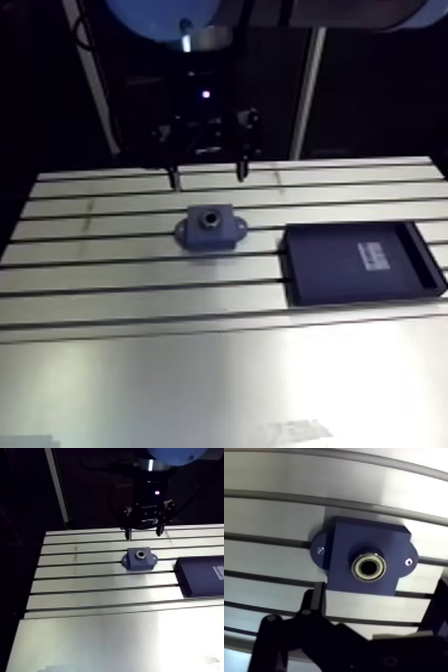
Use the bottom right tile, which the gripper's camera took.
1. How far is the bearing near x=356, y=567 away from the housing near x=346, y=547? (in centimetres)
about 2.1 cm
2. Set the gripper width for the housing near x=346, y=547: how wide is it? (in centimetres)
about 7.7 cm
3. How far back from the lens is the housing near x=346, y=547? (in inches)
about 8.9 in
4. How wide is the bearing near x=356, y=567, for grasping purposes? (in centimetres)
about 3.2 cm
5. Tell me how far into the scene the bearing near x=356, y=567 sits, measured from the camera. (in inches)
about 8.9 in
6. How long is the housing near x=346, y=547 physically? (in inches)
about 4.7 in
